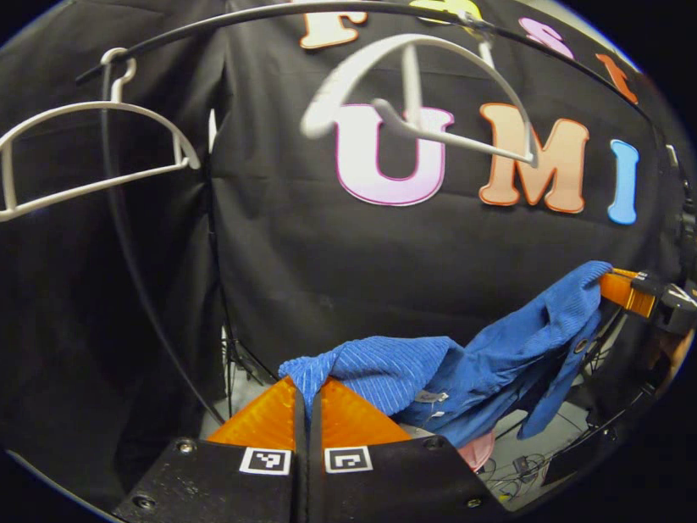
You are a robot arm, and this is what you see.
| measured depth of the spot at column 492, row 123 | 501mm |
| camera range to the spot at column 293, row 236 | 723mm |
| lens-to-spot at column 401, row 144 distance | 596mm |
| camera-to-spot at column 439, row 327 distance | 738mm |
| the spot at column 195, row 206 depth estimate | 646mm |
| the spot at column 503, row 252 z distance from camera | 626mm |
